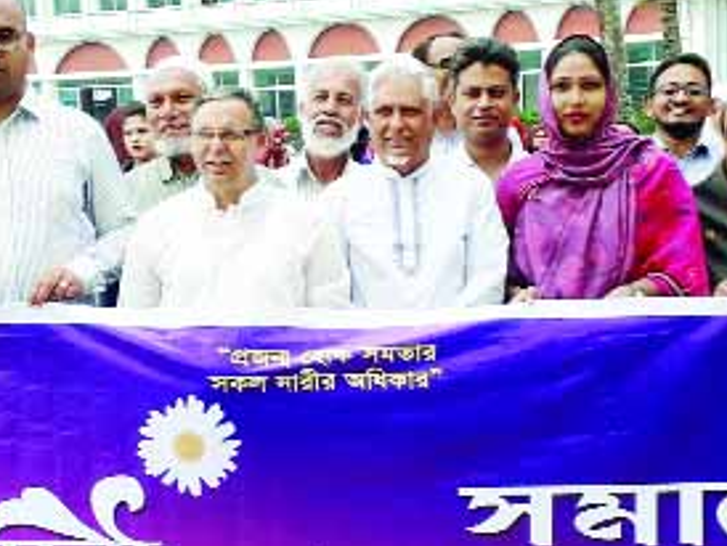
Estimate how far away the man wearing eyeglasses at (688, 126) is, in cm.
402.7
